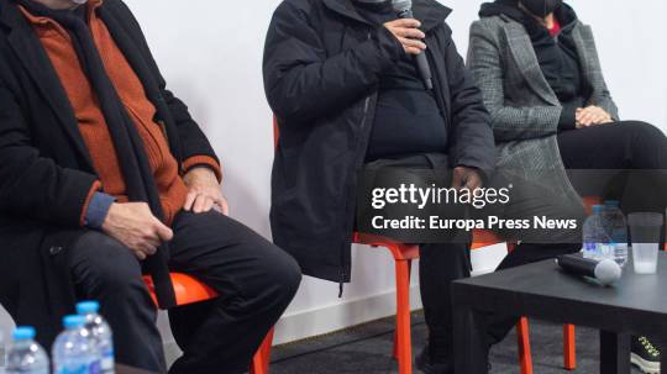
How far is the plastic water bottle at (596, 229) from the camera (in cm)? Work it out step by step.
Endpoints: (597, 203), (599, 259)
Actual size ≈ 13.1 cm
Size in the image = √((599 − 597)² + (259 − 203)²) = 56 px
Focal length ≈ 980 px
Depth = focal length × actual size ÷ size in the image = 980 × 13.1 ÷ 56 = 229.2 cm
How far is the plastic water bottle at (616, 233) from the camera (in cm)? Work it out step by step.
Endpoints: (613, 201), (621, 266)
Actual size ≈ 15.4 cm
Size in the image = √((621 − 613)² + (266 − 201)²) = 65 px
Depth = focal length × actual size ÷ size in the image = 980 × 15.4 ÷ 65 = 232.2 cm
